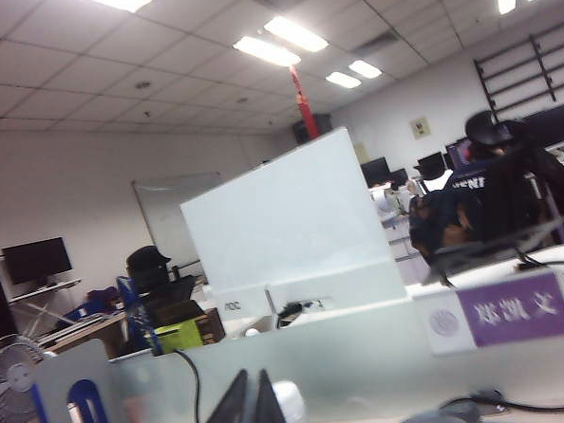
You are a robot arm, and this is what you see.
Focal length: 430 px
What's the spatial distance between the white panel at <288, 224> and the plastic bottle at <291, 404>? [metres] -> Straight line: 0.529 metres.
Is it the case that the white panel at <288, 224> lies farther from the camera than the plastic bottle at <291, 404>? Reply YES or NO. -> YES.
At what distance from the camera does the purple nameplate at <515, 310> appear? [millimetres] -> Maybe 549 millimetres.
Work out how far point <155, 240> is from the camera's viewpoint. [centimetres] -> Roughly 539.2 centimetres.
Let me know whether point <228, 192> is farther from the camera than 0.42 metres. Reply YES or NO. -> YES.
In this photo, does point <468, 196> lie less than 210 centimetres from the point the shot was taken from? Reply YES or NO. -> NO.
